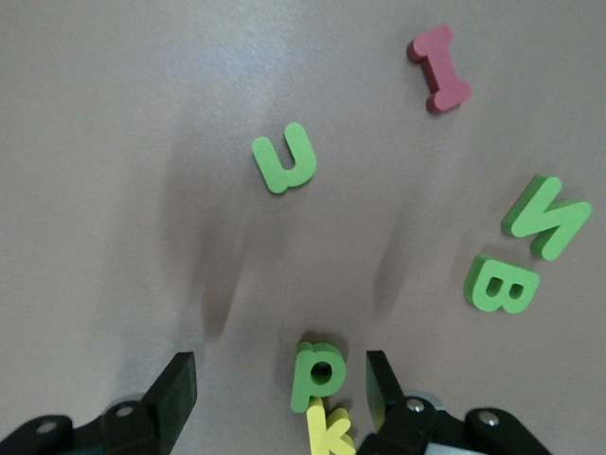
- Which horizontal direction does the red letter seen at <439, 69> take toward the yellow letter seen at <328, 432> in this image, right or left? Format: JSON
- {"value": "left"}
- For reaching the red letter seen at <439, 69>, does the yellow letter seen at <328, 432> go up or down in the picture? Format: JSON
- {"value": "up"}
- Suppose the gripper extends 1.9 centimeters forward. Do the fingertips end up beyond the point level with the yellow letter seen at <328, 432>? Format: JSON
- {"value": true}
